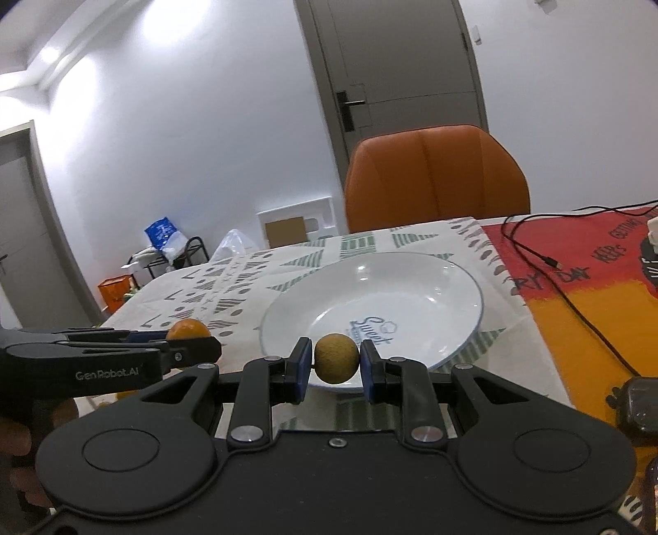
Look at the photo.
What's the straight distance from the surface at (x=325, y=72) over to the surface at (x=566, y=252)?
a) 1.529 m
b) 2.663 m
a
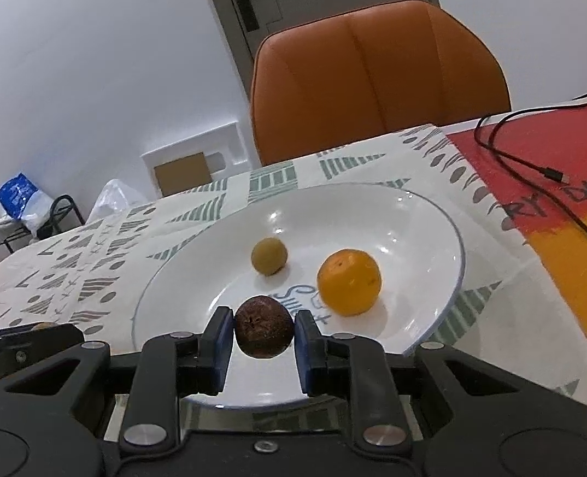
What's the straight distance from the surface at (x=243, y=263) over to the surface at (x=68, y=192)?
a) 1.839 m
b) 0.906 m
a
